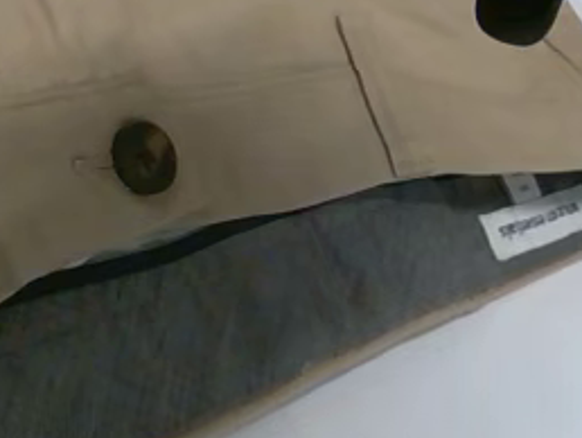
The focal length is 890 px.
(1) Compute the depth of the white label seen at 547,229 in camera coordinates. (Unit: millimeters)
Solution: 312 mm
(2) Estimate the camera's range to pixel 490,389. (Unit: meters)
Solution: 0.265 m
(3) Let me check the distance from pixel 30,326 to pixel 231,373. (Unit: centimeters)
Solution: 5.0 cm
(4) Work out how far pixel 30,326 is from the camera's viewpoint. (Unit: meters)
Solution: 0.199 m
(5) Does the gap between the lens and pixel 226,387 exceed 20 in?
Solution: no
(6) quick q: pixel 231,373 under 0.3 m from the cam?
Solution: yes
